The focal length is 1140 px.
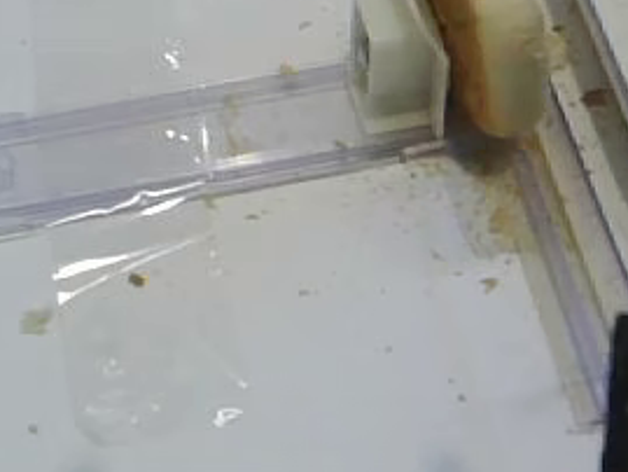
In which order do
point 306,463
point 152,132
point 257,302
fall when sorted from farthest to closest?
point 152,132 → point 257,302 → point 306,463

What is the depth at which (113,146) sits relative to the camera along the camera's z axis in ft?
1.071

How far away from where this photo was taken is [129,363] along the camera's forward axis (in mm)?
295

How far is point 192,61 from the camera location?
34.0 centimetres

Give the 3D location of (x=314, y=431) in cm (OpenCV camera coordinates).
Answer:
(0.0, 4.7, 28.6)

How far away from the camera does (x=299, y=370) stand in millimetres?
294

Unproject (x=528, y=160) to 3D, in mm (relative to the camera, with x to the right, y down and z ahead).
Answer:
(60, -21, 321)

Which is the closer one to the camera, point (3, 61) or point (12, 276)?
point (12, 276)

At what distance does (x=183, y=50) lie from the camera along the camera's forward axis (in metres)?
0.342

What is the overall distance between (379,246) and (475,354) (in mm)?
38

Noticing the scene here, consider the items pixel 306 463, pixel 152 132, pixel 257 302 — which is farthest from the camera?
pixel 152 132

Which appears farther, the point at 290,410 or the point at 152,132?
the point at 152,132

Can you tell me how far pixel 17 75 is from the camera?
34.0cm

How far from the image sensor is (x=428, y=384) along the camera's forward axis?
0.291m

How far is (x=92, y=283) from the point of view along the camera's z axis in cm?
30.6

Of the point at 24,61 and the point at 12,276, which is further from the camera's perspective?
the point at 24,61

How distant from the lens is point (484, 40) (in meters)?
0.256

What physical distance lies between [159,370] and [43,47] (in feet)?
0.371

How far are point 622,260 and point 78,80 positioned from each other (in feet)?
0.536

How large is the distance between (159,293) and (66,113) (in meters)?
0.067

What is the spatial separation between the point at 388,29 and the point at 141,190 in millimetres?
84

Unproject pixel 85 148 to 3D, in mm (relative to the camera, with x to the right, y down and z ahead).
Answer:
(-66, -25, 326)

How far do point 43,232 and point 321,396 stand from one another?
0.294ft
